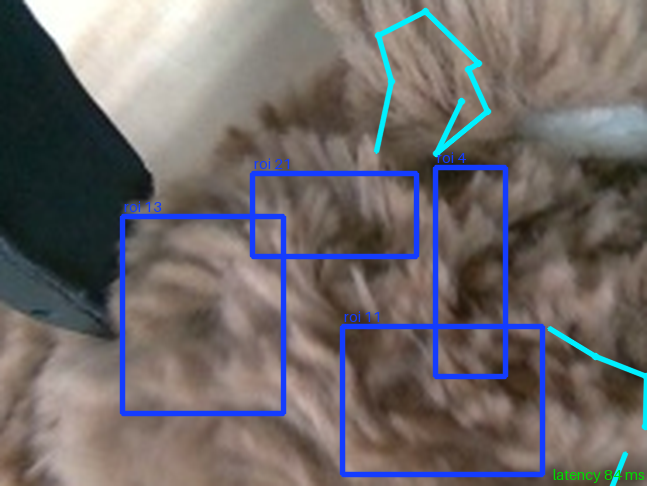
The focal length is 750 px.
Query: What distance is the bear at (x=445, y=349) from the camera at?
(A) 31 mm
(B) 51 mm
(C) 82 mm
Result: (C)
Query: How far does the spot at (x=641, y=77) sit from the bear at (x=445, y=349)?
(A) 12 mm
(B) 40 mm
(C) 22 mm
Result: (B)
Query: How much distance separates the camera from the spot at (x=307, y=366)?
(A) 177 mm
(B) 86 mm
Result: (B)
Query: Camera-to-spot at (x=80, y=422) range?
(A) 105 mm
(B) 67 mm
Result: (A)
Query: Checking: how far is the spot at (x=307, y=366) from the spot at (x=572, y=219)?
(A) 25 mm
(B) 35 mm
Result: (B)
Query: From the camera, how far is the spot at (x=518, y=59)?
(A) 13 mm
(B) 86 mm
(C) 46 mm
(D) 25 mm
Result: (B)
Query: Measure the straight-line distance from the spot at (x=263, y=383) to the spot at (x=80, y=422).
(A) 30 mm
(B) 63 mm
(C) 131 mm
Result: (A)
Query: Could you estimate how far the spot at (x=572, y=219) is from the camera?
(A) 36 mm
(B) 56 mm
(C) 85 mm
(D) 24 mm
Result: (C)
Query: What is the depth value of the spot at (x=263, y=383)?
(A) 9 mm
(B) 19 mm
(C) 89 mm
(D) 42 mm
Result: (C)
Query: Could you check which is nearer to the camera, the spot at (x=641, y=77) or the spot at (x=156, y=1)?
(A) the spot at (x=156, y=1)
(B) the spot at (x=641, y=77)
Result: (B)
